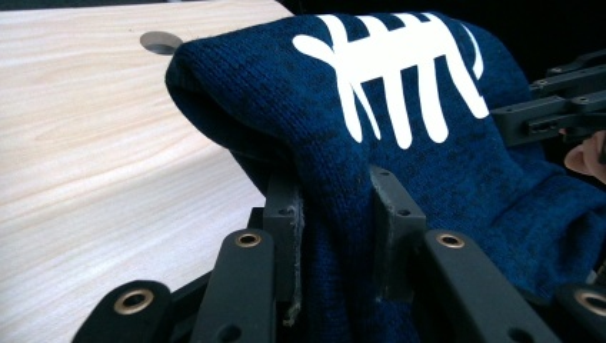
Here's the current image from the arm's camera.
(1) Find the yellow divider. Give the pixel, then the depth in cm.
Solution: Not found.
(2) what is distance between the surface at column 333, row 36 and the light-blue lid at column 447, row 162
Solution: Can't see any light-blue lid.
(3) depth of the knit at column 399, row 143
Solution: About 11.7 cm.
